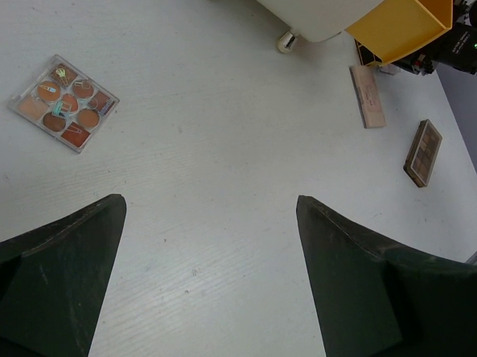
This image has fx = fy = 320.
Relative to my fingers, the eyeshadow palette at pixel (63,101) is on my left.
The along-axis distance from the fingertips to the eyeshadow palette at pixel (63,101) works out to 15.0 centimetres.
